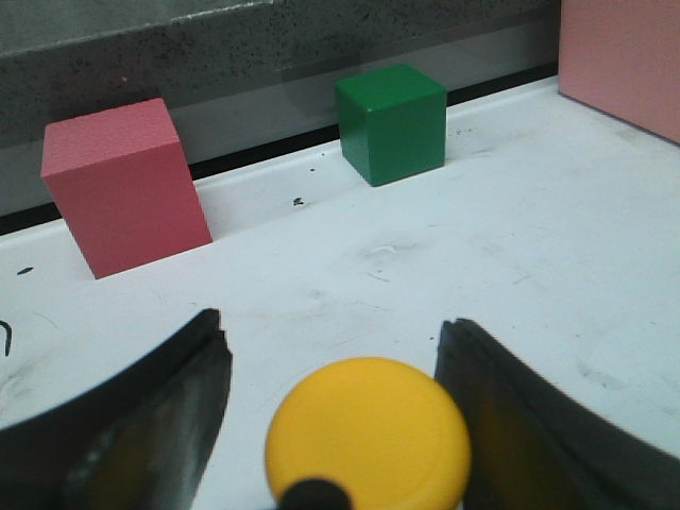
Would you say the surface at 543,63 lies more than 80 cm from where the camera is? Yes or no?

No

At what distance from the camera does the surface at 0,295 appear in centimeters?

25.6 cm

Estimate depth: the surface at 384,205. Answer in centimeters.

28.6 cm

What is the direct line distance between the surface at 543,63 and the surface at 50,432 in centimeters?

40.0 cm

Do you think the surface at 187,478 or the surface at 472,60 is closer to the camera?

The surface at 187,478

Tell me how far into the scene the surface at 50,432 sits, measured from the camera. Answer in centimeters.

6.9 cm

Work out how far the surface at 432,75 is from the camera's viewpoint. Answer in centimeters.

35.6 cm

